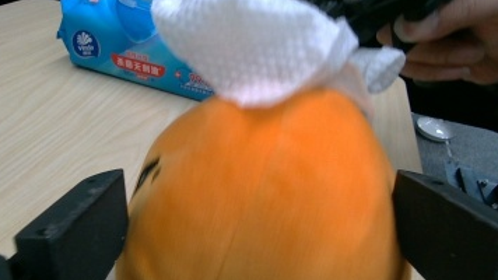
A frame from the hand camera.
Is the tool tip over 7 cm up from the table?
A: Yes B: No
A
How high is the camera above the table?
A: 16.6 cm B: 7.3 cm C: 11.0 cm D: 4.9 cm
A
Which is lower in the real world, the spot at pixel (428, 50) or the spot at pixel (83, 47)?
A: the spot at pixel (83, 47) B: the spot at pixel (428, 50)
A
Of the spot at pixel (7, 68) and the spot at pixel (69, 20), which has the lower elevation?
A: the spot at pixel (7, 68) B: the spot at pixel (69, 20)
A
